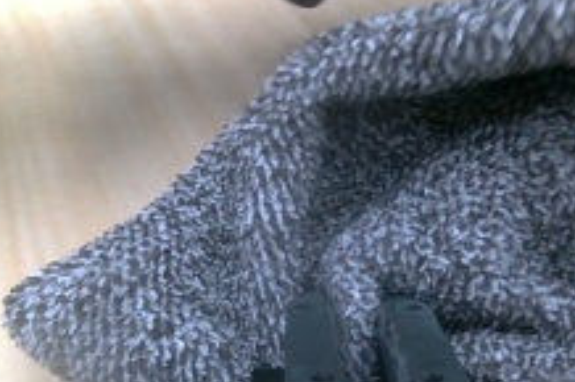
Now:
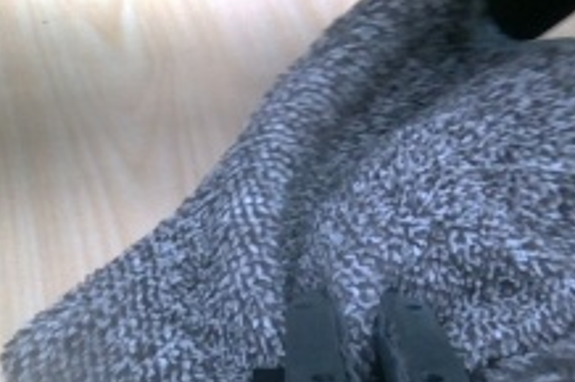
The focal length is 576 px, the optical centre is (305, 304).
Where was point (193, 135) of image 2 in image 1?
[20, 150]
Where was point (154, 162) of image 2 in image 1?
out of view
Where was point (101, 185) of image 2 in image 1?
out of view
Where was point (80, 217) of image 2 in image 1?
out of view
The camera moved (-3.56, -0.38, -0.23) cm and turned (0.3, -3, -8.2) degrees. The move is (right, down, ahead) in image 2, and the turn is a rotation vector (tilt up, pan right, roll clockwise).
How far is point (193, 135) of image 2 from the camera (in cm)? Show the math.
Match in image 1: (20, 150)
Lens distortion: small
Without the rotation = (20, 150) rotated by (-0.3, 3, 8.2) degrees = (81, 121)
Disparity in x = 81 - 193 = -112 px
Pixels from centre = 81 - 305 = -224 px
Depth = (focal length × move right - pixels from centre × move ahead) / disparity = (576 × (-3.56) - (-224) × (-0.23)) / (-112) = (-2050.56 - 51.52) / (-112) = -2102.08 / (-112) = 18.8 cm
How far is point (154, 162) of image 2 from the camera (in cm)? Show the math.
Match in image 1: out of view, so can't triangulate
Estimated depth ≈ 17.8 cm
